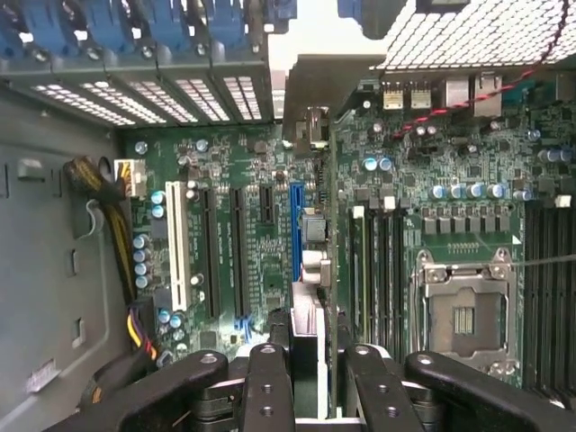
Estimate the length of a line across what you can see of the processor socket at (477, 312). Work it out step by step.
Physical size ~ 7.0 cm
Opposite edges: (419, 314), (516, 311)
Size in pixels = sqrt((516 - 419)**2 + (314 - 311)**2) = 97 px
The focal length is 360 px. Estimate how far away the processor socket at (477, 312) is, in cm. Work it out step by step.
Depth = focal length * physical size / size in pixels = 360 * 7.0 / 97 = 26.0 cm
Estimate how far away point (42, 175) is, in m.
0.168
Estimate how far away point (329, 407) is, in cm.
11.3
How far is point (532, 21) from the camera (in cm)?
14.7
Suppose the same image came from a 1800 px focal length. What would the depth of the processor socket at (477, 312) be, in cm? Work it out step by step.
Depth = focal length * physical size / size in pixels = 1800 * 7.0 / 97 = 129.9 cm
